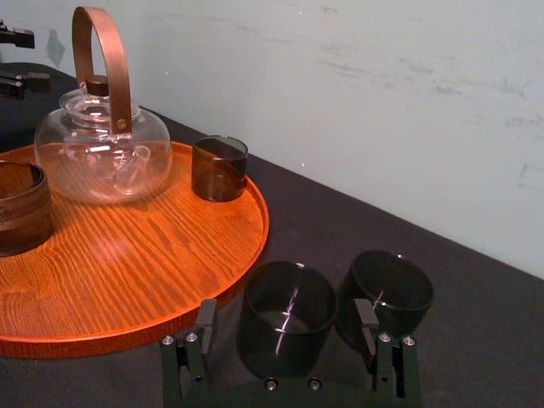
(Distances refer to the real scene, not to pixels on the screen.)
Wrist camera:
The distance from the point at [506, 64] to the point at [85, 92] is 439mm.
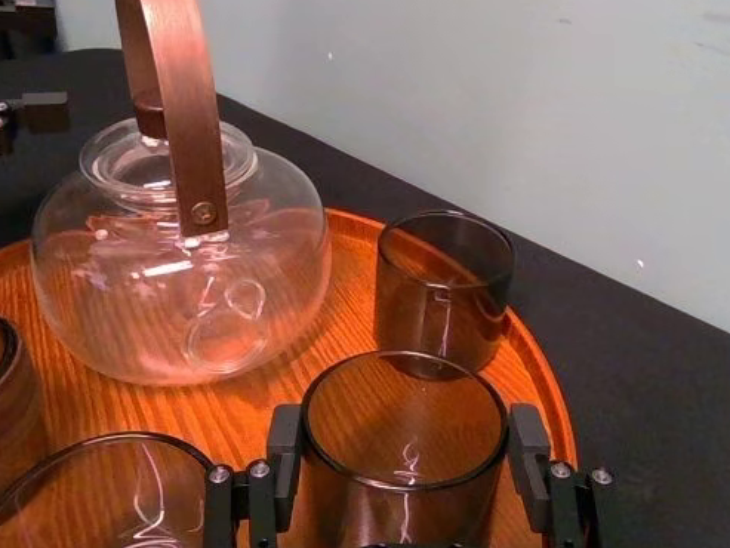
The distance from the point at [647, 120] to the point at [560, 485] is 246mm.
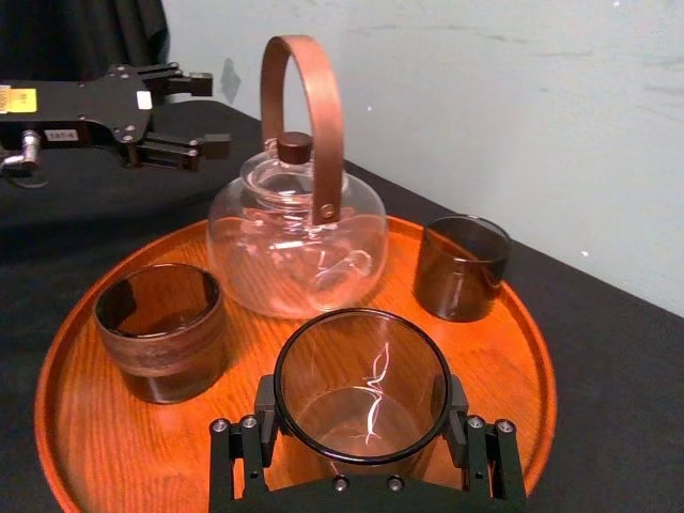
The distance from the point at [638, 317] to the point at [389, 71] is 358mm.
